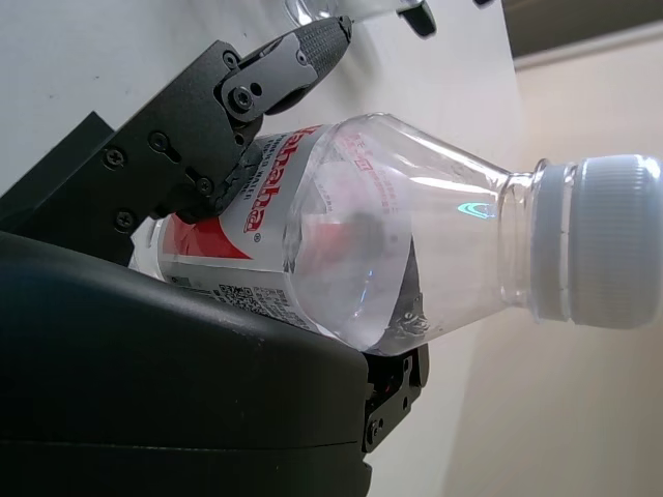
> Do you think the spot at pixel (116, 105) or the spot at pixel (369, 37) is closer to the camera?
spot at pixel (116, 105)
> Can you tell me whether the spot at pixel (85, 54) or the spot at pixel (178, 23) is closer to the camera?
spot at pixel (85, 54)
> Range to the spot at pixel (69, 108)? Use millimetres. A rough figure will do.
183
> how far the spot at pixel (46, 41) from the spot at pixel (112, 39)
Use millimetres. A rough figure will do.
30
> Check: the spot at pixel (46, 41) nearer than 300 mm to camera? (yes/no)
yes
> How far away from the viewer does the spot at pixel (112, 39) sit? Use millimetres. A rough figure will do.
195
